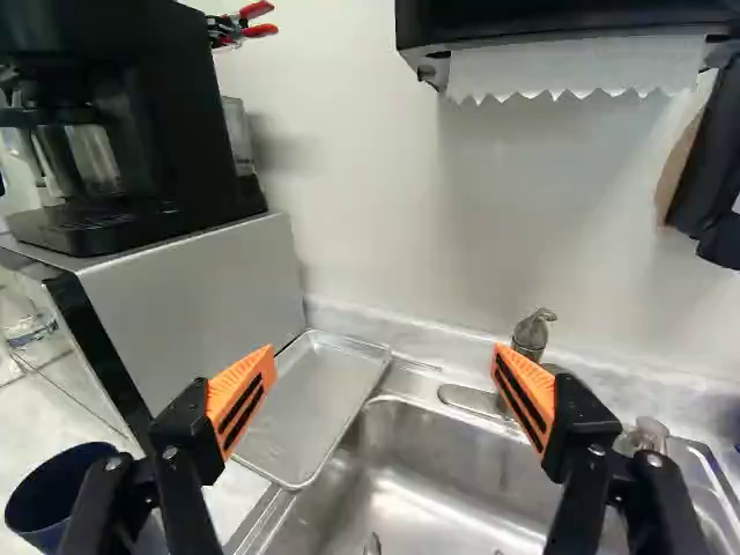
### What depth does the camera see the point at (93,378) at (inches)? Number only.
12.7

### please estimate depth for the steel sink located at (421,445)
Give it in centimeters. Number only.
54.3

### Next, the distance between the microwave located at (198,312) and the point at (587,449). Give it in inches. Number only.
18.5

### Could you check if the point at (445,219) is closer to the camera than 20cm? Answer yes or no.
no

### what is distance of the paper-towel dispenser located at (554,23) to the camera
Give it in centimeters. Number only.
20.5

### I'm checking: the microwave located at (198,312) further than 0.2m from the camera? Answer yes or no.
yes

